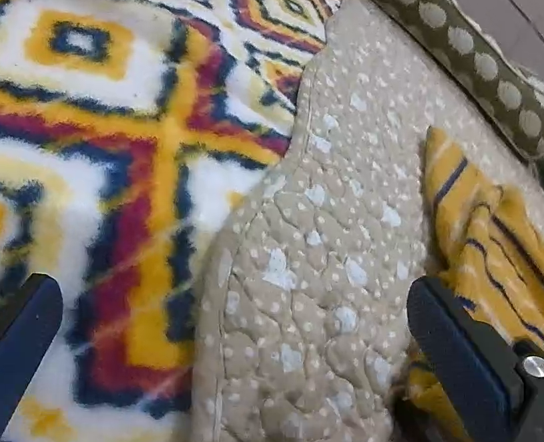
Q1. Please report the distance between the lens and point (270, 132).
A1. Approx. 0.21 metres.

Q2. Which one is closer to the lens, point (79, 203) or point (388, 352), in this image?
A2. Point (79, 203).

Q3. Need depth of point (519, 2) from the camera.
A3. Approx. 1.58 metres.

